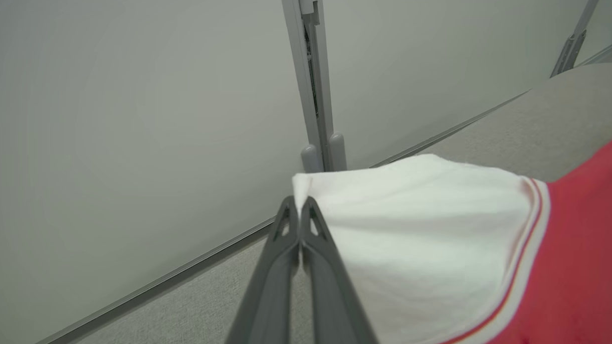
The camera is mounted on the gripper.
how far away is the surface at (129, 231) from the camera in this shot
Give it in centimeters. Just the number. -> 44.0
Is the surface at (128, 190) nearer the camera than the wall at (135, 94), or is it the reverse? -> wall at (135, 94)
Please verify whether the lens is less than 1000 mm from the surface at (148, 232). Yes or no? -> Yes
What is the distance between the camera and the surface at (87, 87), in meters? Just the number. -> 0.313
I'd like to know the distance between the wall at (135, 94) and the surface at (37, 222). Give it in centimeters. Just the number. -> 26.5
